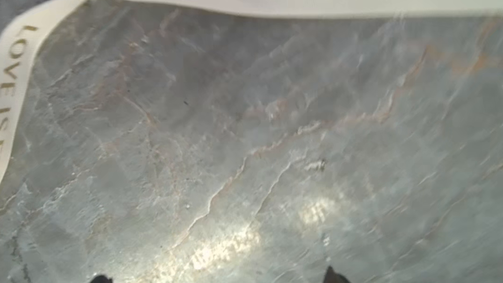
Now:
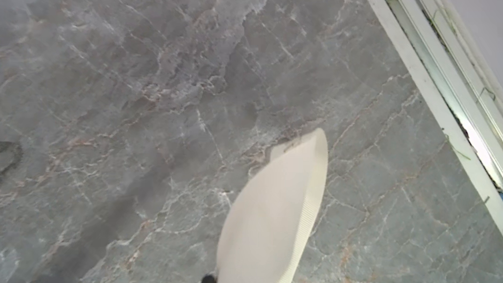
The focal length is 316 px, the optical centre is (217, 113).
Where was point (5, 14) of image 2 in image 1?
out of view
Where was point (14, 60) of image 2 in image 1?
out of view
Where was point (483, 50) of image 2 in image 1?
out of view
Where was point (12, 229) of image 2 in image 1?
out of view
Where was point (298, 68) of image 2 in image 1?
out of view
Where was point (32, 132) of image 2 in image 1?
out of view
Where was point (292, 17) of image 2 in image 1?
out of view
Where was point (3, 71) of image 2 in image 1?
out of view
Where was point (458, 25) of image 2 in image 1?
out of view
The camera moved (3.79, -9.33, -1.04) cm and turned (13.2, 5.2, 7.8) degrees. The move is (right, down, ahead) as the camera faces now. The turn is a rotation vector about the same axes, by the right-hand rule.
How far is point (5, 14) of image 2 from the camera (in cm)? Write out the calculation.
Match in image 1: out of view, so can't triangulate
Depth ~ 17.0 cm
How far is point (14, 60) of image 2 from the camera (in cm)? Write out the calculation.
Match in image 1: out of view, so can't triangulate
Depth ~ 16.9 cm
